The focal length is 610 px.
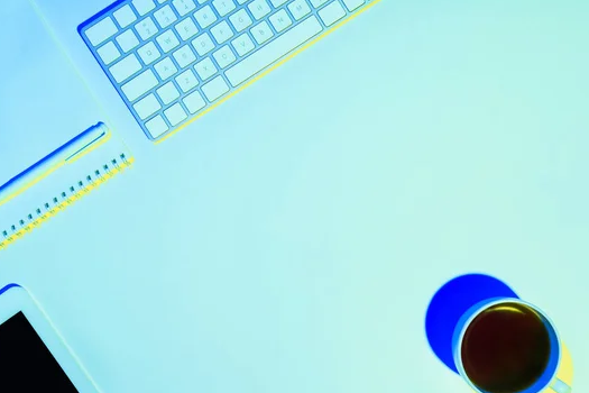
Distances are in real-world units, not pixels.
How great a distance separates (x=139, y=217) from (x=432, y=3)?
18.1 inches

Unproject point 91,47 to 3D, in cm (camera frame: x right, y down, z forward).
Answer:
(-25, -18, 74)

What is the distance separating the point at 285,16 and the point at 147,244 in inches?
13.0

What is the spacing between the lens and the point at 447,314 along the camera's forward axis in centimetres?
77

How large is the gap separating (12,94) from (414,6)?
1.67 ft

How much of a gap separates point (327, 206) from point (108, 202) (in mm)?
273

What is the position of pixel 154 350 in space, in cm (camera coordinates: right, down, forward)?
(-18, 19, 75)

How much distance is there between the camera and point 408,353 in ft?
2.52

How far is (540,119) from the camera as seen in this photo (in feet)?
2.59

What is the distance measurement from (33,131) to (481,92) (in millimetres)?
563

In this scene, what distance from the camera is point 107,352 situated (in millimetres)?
750

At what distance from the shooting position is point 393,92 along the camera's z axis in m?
0.78

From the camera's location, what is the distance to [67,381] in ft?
2.25

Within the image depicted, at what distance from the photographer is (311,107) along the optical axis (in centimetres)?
77

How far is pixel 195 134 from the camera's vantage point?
2.48ft

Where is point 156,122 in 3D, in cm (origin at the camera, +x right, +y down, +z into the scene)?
(-17, -9, 73)

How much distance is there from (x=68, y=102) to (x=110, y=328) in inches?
11.1

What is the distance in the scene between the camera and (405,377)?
0.77 metres
